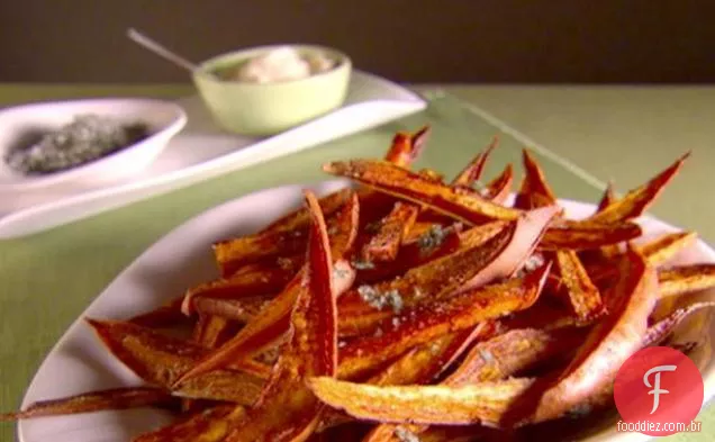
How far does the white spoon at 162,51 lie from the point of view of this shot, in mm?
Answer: 810 mm
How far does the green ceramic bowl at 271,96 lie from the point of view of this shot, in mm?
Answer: 721 mm
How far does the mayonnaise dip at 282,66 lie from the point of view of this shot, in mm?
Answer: 751 mm
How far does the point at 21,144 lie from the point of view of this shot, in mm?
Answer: 718 mm
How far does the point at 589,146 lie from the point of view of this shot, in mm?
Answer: 725 mm
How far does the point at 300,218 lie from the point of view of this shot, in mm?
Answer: 528 mm
